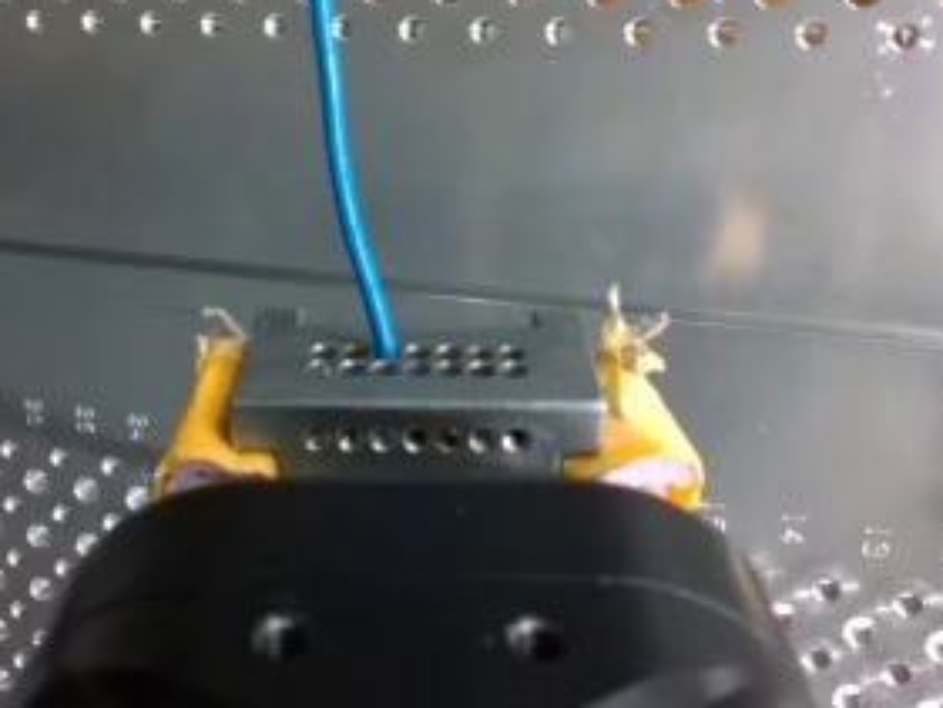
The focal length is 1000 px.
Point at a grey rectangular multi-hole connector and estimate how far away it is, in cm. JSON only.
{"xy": [481, 407], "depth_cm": 11.1}
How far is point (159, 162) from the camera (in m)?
0.303
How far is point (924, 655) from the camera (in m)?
0.261
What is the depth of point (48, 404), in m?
0.336
